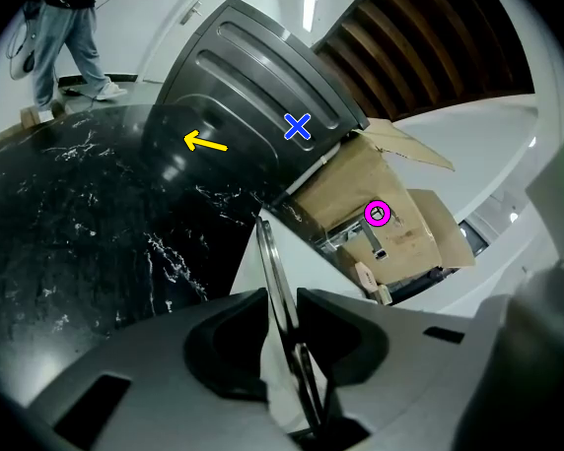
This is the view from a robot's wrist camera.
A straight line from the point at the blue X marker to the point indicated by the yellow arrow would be 29.0cm long.
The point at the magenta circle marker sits 31.6cm from the camera.
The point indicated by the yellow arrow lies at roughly 19.3cm from the camera.
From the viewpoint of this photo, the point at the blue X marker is 35.9cm away.
